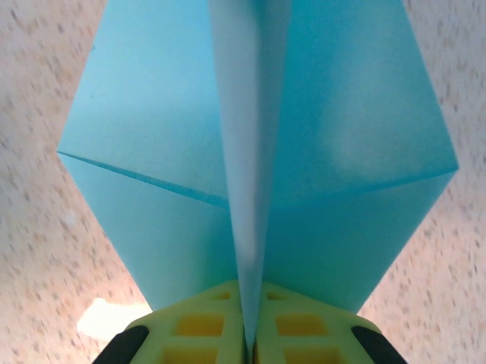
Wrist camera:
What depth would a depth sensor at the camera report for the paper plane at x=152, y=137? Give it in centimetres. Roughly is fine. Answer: approx. 8 cm
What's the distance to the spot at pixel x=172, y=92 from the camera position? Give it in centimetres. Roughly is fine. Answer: approx. 8 cm
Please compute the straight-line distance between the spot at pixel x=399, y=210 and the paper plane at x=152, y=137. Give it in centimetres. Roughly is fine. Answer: approx. 7 cm
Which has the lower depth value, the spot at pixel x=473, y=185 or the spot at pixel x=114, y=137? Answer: the spot at pixel x=114, y=137
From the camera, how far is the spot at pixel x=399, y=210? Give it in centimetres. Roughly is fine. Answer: approx. 8 cm
